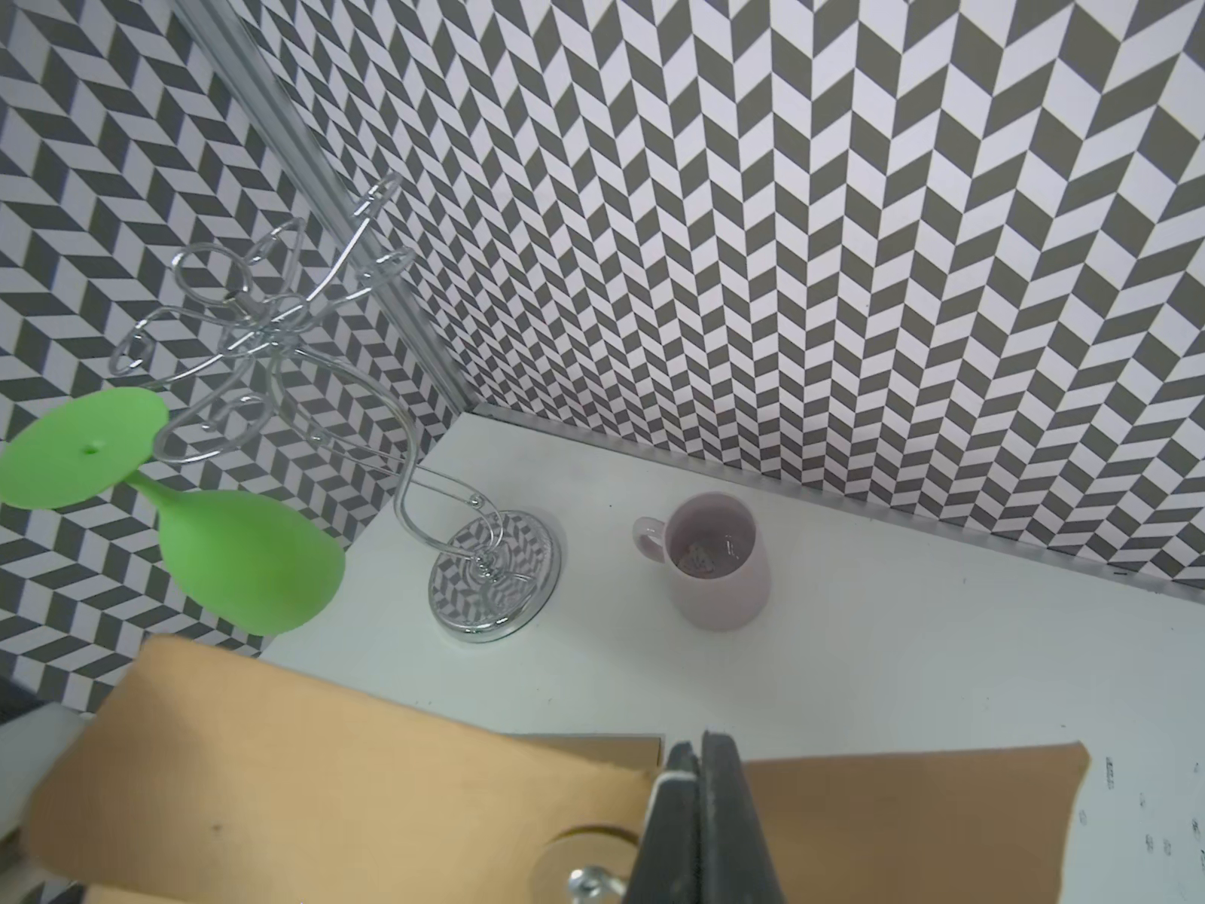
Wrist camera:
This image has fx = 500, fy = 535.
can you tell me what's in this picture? a gripper holds a tan cardboard-like piece over a white surface, with a pale pink mug, a curly metal stand holding a green plastic-looking goblet, and zigzag-patterned walls behind.
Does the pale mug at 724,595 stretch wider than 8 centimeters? Yep.
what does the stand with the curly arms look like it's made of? shiny, chrome-like metal
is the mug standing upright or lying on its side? standing upright
